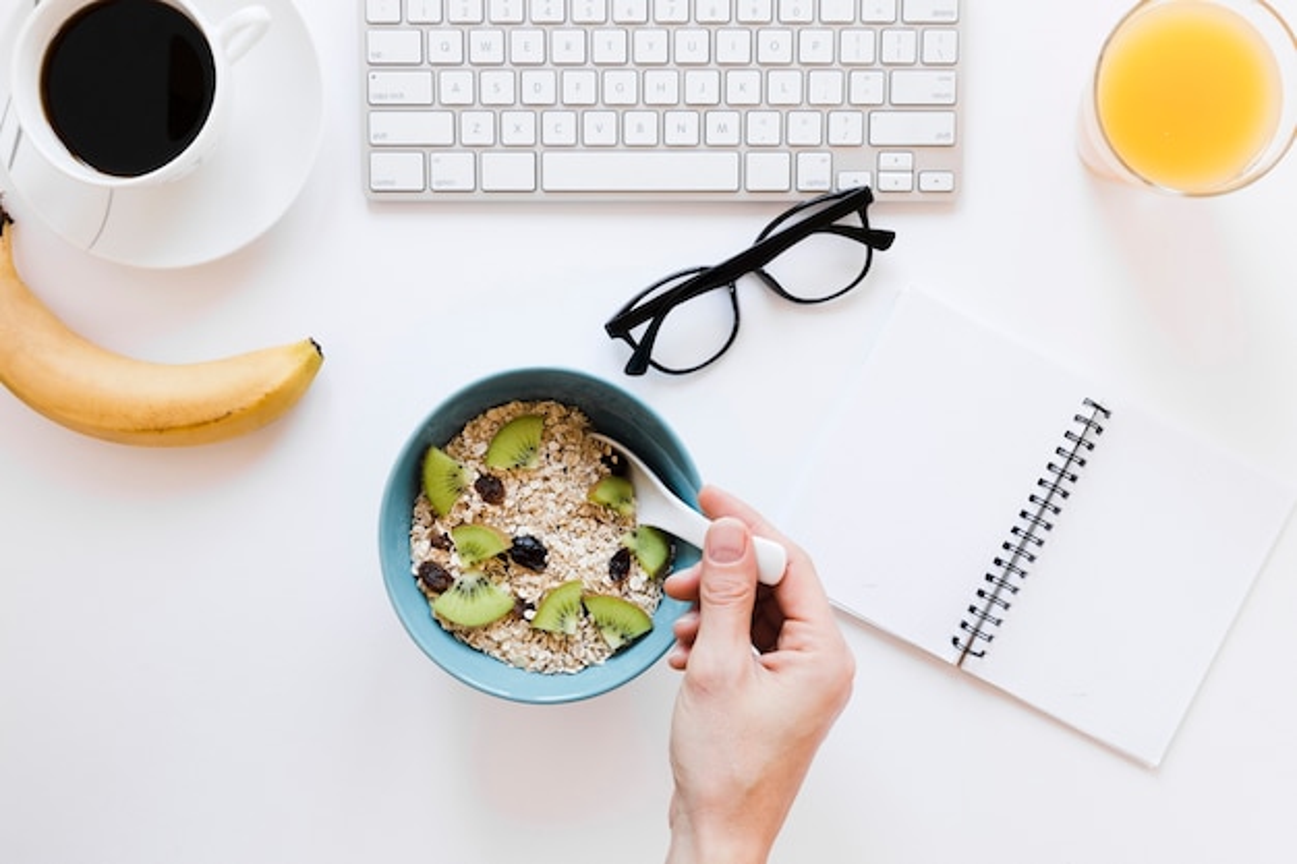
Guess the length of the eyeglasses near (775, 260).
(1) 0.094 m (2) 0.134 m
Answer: (2)
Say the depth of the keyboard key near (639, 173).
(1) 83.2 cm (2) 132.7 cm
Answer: (1)
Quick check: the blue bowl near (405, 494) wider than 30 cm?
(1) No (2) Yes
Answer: (1)
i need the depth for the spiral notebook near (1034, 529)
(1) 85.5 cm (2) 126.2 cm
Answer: (1)
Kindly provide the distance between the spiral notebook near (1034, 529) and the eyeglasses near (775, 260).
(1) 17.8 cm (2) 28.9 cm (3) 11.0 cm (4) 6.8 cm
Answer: (1)
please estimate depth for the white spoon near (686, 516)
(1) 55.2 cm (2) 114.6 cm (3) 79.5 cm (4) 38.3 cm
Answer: (3)
